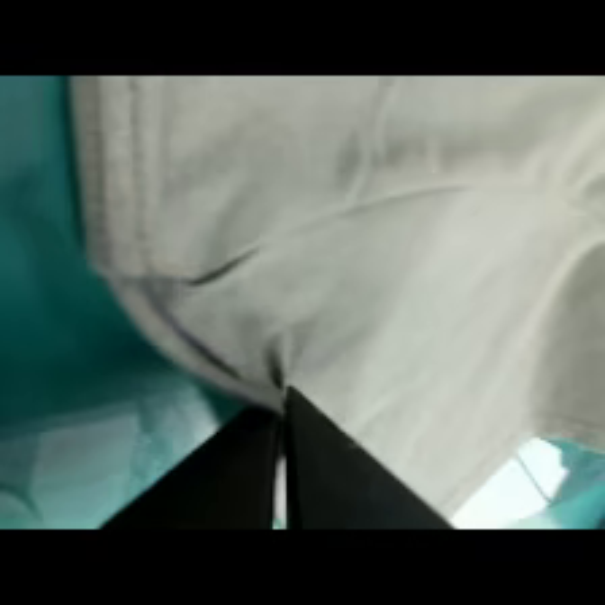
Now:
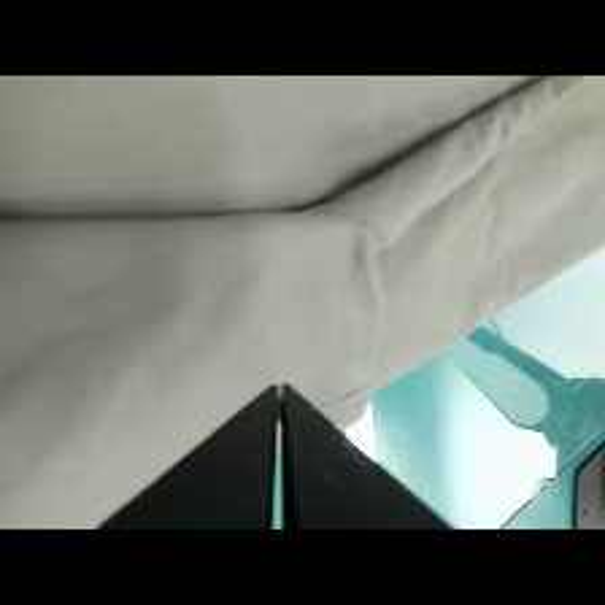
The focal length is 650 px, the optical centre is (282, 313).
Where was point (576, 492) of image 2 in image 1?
out of view
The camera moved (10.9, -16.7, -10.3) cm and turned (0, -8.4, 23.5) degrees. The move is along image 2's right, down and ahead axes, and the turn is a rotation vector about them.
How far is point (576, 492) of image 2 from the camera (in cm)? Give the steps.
In image 1: out of view, so can't triangulate
Depth ≈ 58.1 cm
